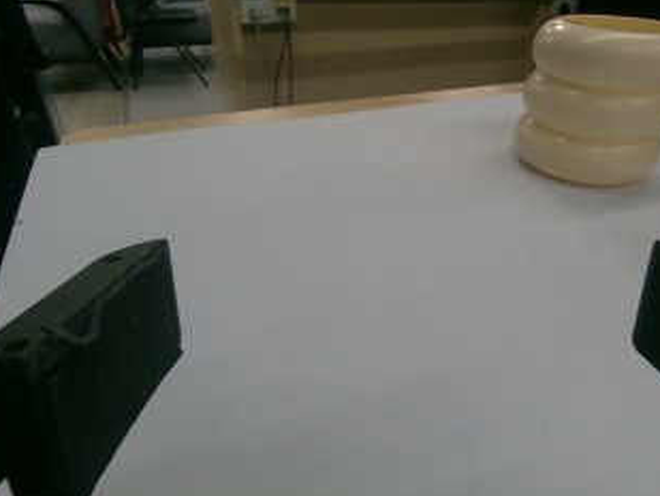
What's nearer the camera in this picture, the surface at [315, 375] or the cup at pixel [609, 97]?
the surface at [315, 375]
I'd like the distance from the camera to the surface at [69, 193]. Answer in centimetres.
31.1 centimetres
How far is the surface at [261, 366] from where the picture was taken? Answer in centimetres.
18.7 centimetres
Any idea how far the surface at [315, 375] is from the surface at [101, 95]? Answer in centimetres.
327.4 centimetres
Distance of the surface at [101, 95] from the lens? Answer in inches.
116.6 inches
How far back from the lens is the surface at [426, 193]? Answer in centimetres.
31.1 centimetres
